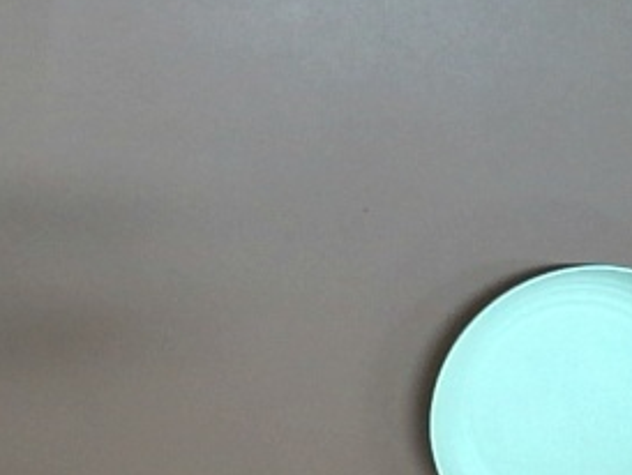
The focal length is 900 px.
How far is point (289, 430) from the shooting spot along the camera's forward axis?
2.209ft

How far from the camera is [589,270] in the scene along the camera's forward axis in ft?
2.195

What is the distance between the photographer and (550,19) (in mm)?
641

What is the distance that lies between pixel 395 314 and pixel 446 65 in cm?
18.1

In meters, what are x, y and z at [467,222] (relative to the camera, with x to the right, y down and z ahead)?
(0.105, -0.011, 0.661)

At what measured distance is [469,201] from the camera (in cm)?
65.8

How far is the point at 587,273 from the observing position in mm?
676

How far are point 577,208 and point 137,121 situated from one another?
0.320 m

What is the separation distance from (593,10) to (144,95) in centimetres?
31.5

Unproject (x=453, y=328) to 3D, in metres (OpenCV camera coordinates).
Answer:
(0.098, 0.066, 0.675)

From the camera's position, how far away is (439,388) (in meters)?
0.665

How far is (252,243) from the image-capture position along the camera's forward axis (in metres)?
0.643

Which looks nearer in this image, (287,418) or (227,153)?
(227,153)

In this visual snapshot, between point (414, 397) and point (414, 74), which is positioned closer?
point (414, 74)

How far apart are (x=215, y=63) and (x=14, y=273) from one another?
0.209m

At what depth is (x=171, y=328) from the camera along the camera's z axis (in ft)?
2.124

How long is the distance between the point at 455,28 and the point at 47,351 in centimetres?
37.1

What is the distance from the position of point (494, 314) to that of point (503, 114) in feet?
0.472

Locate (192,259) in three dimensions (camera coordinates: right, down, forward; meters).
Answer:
(-0.090, 0.016, 0.640)

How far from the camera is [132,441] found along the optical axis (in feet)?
2.164
